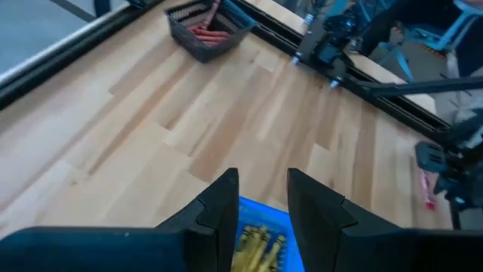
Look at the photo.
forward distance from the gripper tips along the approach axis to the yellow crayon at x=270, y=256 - 15 cm
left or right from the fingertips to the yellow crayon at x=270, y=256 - Right
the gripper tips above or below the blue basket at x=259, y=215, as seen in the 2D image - Above
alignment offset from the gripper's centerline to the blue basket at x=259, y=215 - Right: 1 cm; down: 14 cm
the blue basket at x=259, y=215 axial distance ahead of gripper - 16 cm
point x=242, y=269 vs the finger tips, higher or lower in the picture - Lower
